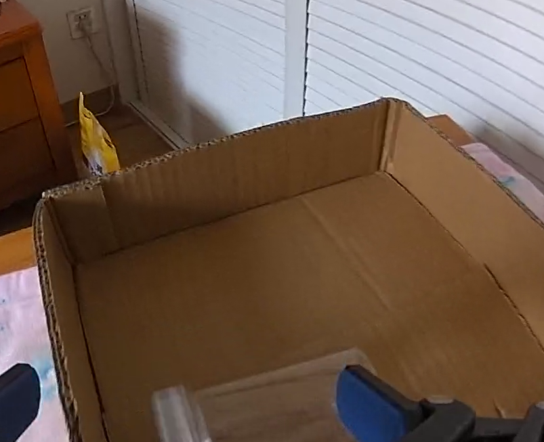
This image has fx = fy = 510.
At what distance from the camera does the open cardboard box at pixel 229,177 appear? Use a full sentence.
Relative to the camera, the open cardboard box at pixel 229,177 sits at a depth of 12.9 inches.
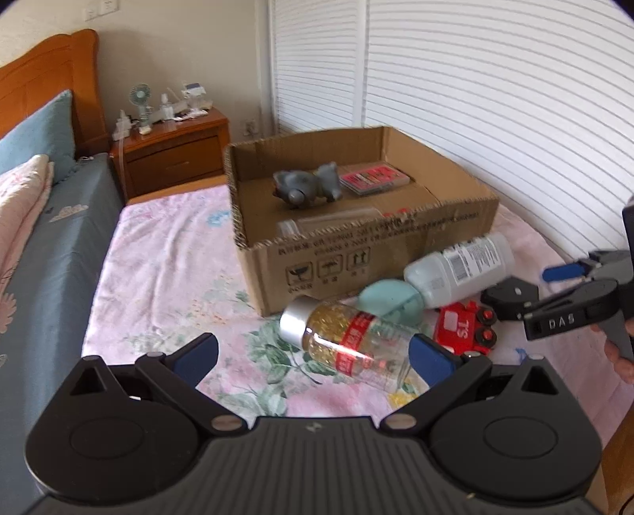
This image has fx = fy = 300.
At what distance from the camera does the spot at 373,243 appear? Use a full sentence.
Relative to the camera, the spot at 373,243 sits at a depth of 9.0 inches.
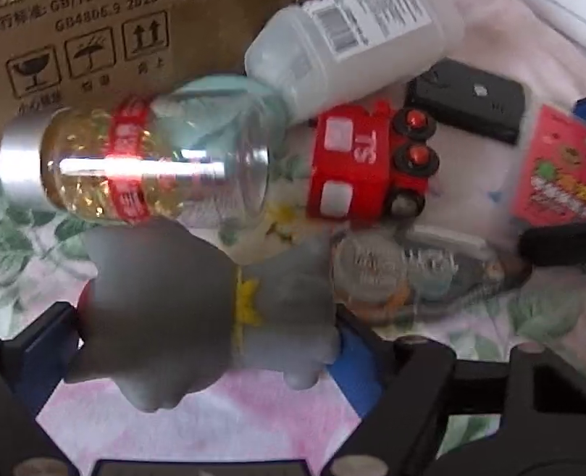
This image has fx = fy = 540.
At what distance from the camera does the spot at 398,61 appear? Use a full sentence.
Relative to the camera, the spot at 398,61 sits at a depth of 8.5 inches.
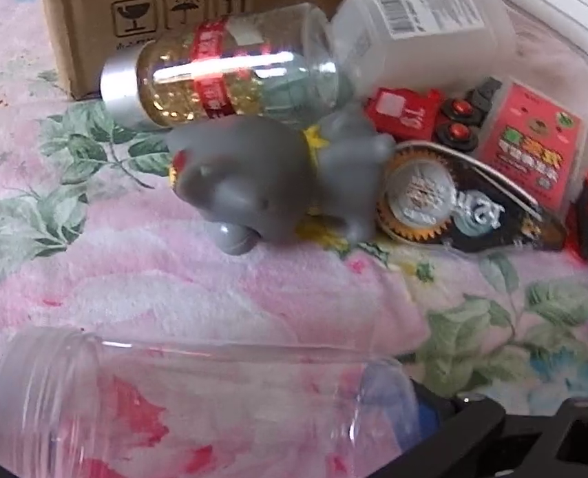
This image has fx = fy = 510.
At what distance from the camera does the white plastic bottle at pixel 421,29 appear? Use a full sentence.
Relative to the camera, the white plastic bottle at pixel 421,29 sits at a depth of 8.4 inches.
